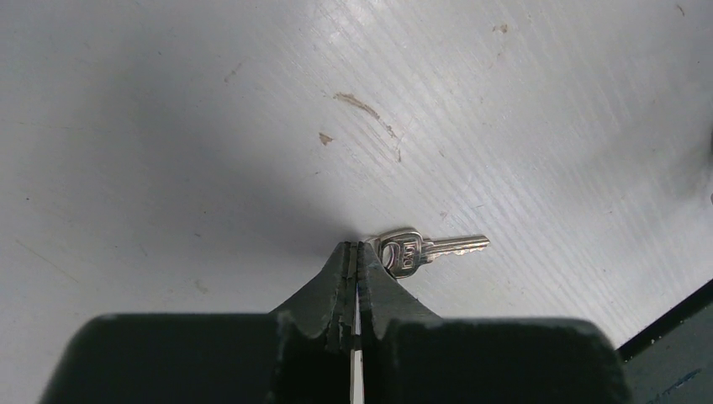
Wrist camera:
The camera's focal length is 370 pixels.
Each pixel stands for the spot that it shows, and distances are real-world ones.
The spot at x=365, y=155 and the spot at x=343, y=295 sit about 5.8 cm from each other.
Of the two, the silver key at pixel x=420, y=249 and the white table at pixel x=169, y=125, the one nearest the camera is the white table.
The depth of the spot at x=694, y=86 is 14.8 cm.
